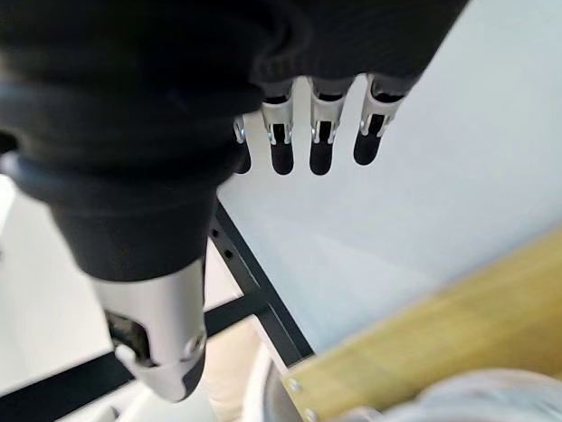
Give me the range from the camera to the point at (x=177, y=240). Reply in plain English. Approximately 2.3 in.
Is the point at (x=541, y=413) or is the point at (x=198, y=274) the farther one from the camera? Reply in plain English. It would be the point at (x=541, y=413).
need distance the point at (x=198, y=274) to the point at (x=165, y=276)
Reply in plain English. 0.4 in or so.
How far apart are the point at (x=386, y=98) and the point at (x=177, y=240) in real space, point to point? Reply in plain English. Straight line: 3.7 in.
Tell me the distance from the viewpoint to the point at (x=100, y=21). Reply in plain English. Roughly 1.5 in from the viewpoint.
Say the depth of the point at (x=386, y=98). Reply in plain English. 4.4 in, roughly.
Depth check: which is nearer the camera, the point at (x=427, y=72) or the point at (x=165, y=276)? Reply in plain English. That's the point at (x=165, y=276).
